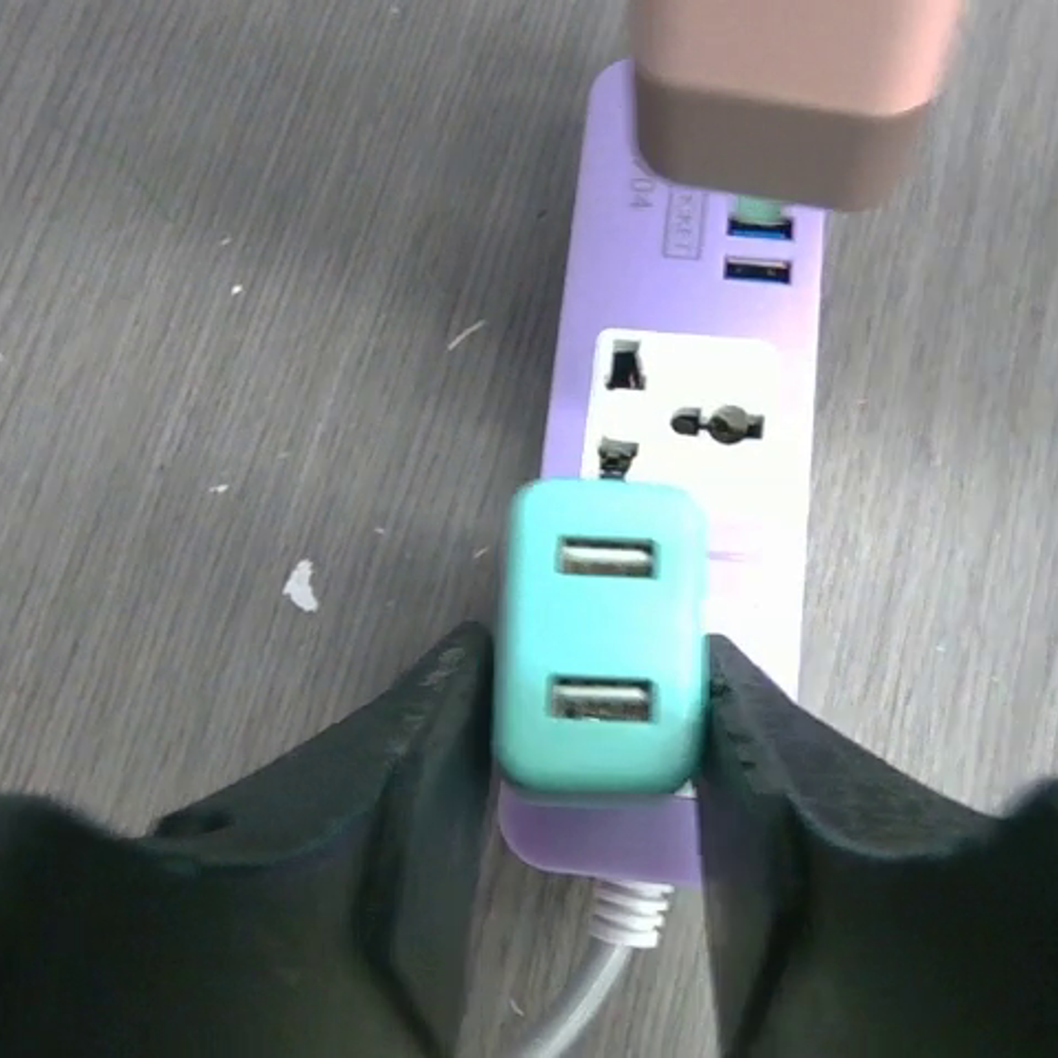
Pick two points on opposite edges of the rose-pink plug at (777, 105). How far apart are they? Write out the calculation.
Actual span ≈ 2.5 cm
Endpoints: (635, 105), (929, 105)
Span in the image = 929 - 635 = 294 px
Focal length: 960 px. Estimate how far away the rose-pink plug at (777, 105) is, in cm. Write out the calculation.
Depth = focal length * actual span / span in the image = 960 * 2.5 / 294 = 8.2 cm
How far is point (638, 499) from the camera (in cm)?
12.3
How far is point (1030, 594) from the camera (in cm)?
21.1
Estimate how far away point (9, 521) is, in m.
0.193
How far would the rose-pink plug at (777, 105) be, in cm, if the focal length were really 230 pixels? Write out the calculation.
Depth = focal length * actual span / span in the image = 230 * 2.5 / 294 = 2.0 cm
